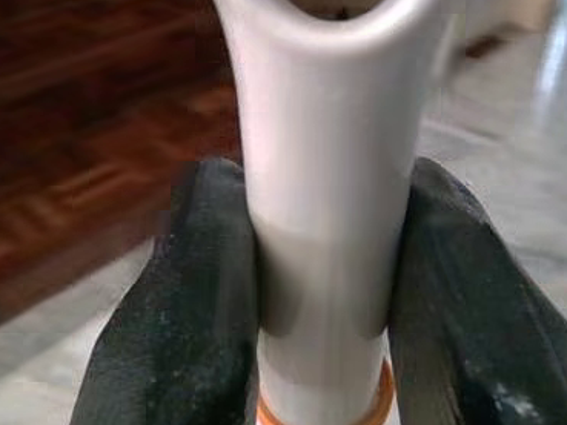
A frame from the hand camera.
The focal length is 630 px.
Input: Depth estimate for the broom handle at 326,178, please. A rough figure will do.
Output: It's about 7 centimeters away.
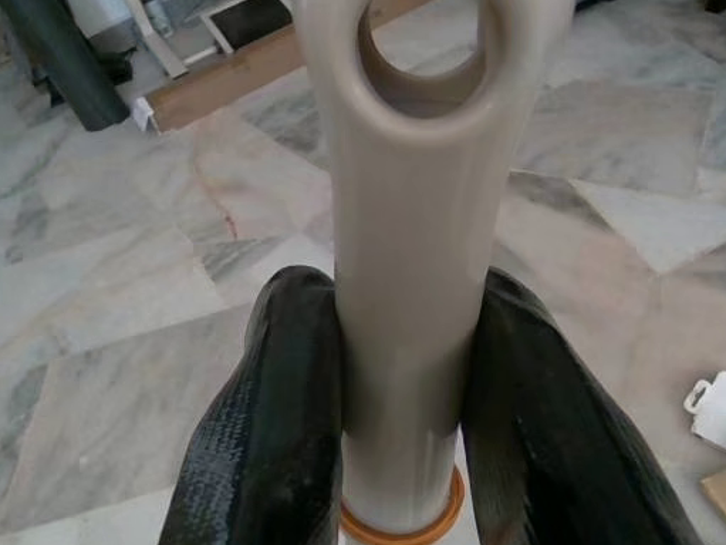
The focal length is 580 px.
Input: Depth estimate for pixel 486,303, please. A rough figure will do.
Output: It's about 8 centimeters away.
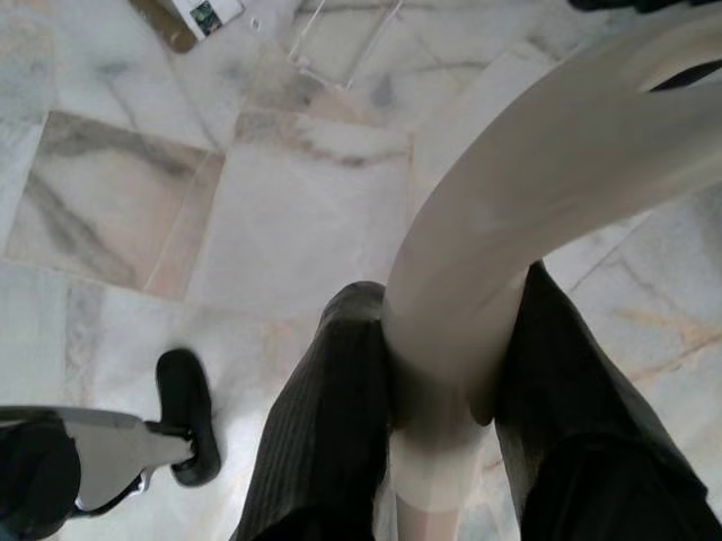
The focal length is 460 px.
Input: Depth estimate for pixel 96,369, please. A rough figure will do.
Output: It's about 69 centimeters away.
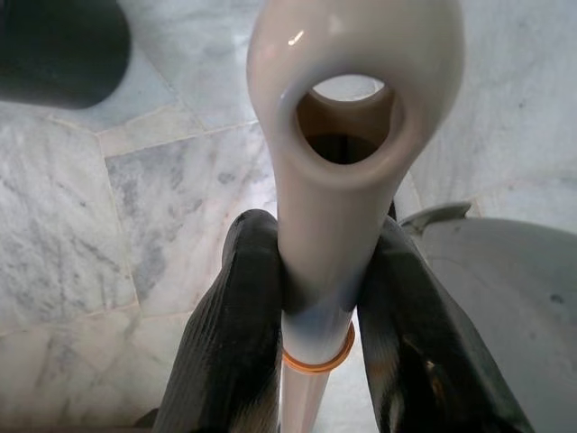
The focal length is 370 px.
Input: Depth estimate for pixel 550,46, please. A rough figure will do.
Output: It's about 57 centimeters away.
